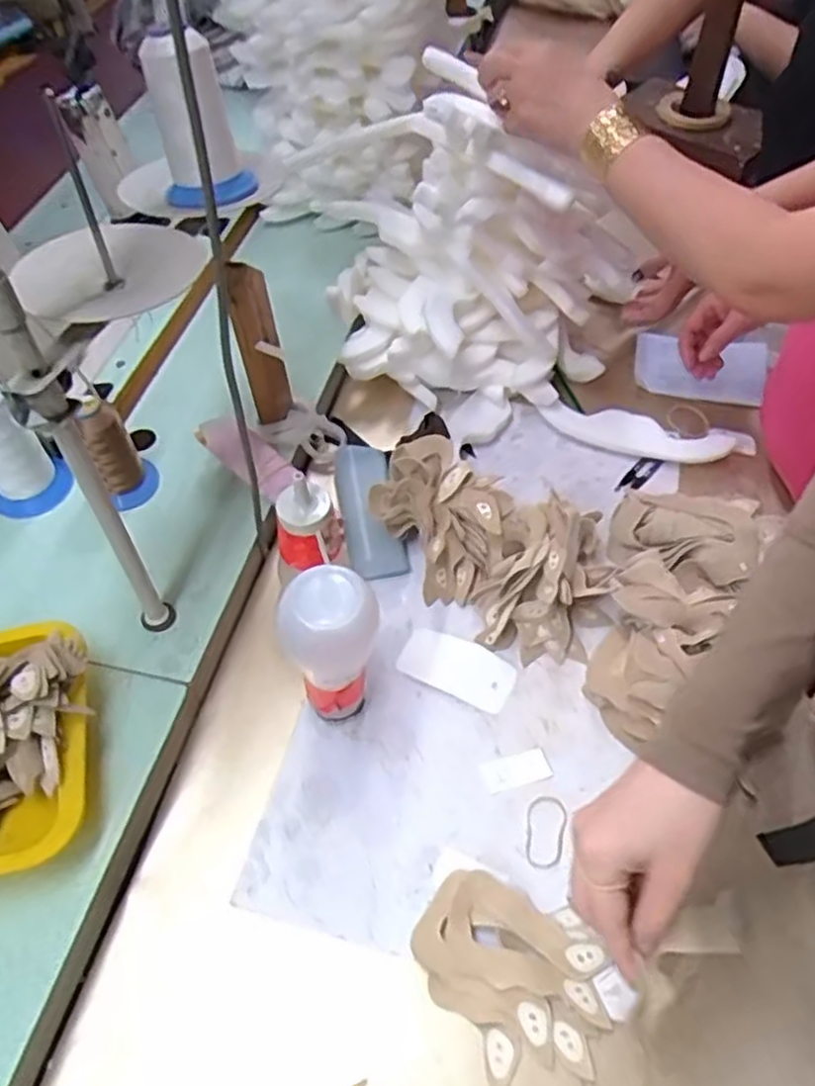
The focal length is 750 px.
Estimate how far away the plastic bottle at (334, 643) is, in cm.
57.6
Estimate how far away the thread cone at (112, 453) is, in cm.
73.4
